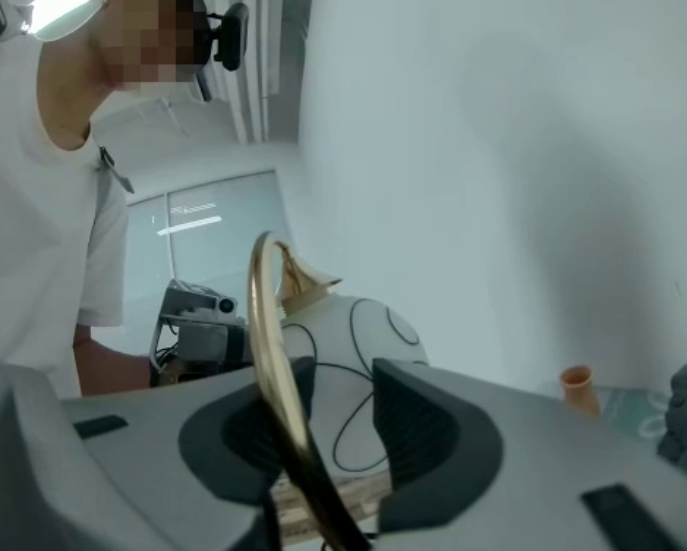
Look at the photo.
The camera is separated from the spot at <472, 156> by 39.3 cm.
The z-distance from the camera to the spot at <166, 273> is 154.7 cm.
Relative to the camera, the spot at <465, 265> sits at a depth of 52.2 cm.
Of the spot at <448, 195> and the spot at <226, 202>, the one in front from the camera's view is the spot at <448, 195>.
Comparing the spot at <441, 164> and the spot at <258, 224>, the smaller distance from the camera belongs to the spot at <441, 164>.
